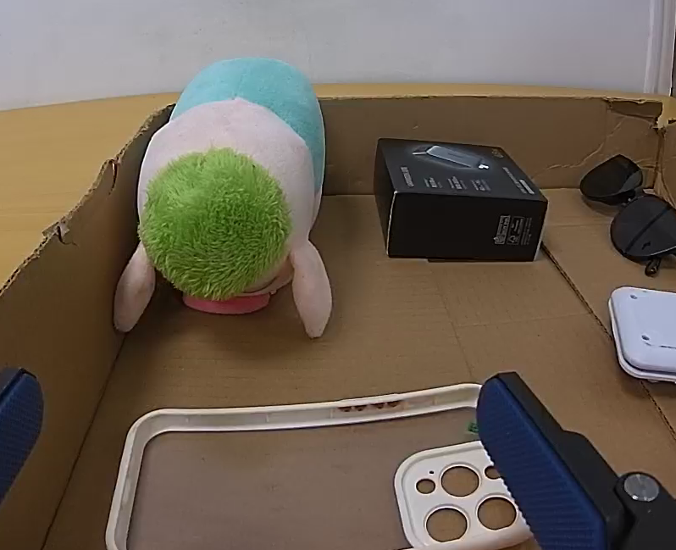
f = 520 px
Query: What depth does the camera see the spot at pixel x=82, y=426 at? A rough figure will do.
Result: around 20 centimeters
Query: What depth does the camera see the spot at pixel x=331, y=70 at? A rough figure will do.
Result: around 75 centimeters
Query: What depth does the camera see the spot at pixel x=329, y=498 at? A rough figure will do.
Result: around 19 centimeters
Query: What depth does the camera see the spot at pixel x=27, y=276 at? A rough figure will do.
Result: around 16 centimeters
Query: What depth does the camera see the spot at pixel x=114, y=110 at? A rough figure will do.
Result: around 67 centimeters
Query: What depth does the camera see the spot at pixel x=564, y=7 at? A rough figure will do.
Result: around 75 centimeters
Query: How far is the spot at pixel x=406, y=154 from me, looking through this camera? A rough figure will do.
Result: around 37 centimeters
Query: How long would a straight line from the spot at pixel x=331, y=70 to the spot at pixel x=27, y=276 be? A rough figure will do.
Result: around 68 centimeters
